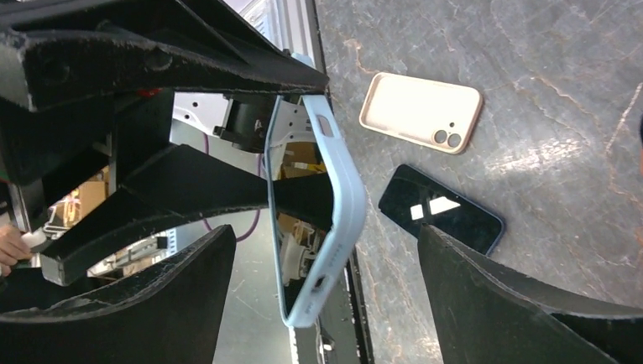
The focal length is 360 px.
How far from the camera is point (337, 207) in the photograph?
0.384 ft

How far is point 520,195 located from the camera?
0.36 metres

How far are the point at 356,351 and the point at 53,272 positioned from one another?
40.1 centimetres

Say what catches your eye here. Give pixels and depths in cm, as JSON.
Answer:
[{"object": "phone case", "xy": [339, 198], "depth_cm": 11.7}]

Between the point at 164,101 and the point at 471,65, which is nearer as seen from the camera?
the point at 164,101

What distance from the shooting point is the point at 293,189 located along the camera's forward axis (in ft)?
0.70

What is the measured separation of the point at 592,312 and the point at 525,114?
14.23 inches

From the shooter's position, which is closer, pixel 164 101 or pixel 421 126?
pixel 164 101

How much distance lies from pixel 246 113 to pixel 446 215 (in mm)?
272

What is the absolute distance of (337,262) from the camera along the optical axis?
123 mm

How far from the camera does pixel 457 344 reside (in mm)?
101

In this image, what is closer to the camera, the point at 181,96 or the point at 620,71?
the point at 620,71

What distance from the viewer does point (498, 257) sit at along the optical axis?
1.212 ft

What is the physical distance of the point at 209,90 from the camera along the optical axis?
14.7 centimetres

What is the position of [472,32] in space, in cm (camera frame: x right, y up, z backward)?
(17.4, 17.3, -41.5)

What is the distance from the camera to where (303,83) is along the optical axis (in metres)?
0.17

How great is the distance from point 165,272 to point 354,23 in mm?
520

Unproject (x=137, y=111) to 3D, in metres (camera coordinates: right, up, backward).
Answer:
(-0.090, 0.035, -0.179)
